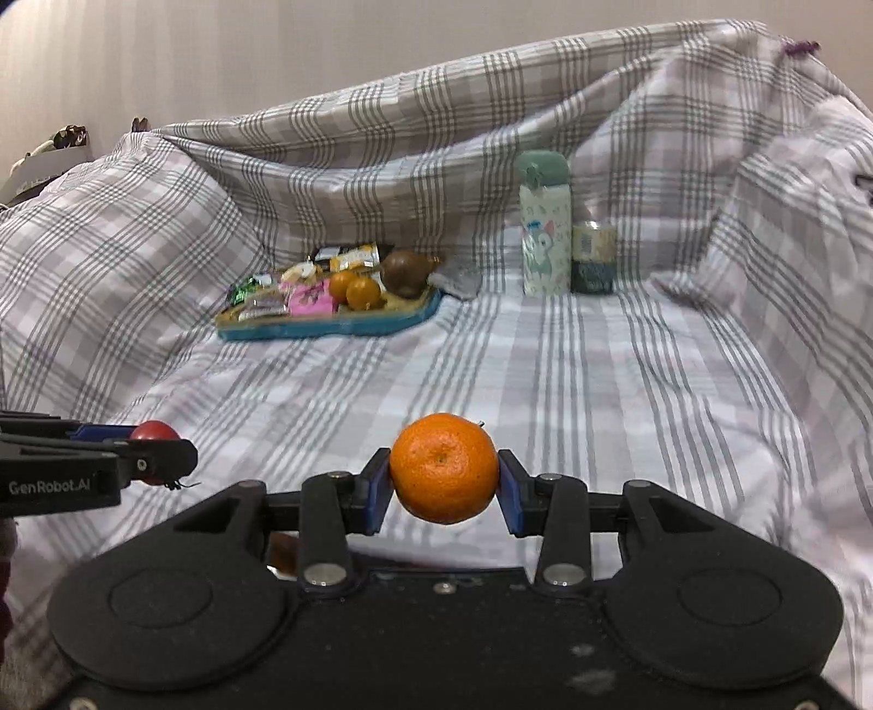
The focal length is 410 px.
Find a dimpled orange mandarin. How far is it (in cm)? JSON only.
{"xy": [443, 467], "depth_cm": 12.2}
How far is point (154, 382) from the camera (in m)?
0.441
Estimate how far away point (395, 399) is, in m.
0.349
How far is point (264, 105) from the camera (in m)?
0.536
